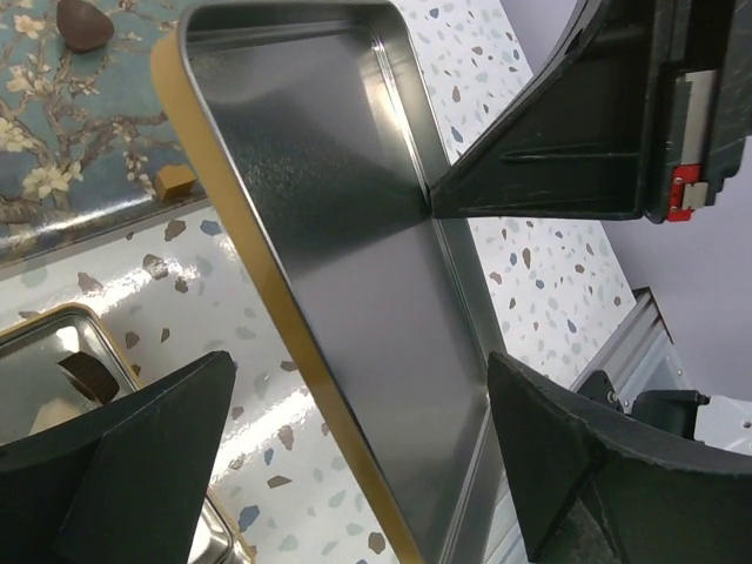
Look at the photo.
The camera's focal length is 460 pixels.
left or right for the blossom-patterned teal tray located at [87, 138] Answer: left
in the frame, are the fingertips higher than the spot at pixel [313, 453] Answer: yes
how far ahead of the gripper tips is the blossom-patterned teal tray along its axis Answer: approx. 19.4 cm
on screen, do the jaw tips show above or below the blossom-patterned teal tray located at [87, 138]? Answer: below
